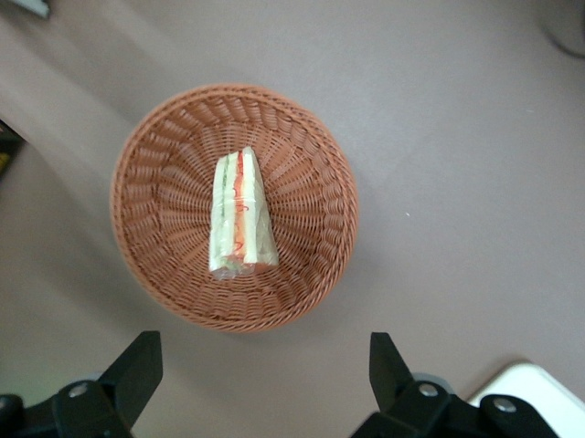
lateral gap from the fingertips to the sandwich (centimeters) = 4.5 left
lateral correction for the basket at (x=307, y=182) = right
fingertip plane to the sandwich (centimeters) = 21.2
remaining fingertip advance to the basket (centimeters) = 28.8
Up/down to aim the gripper at the sandwich (camera frame) = up
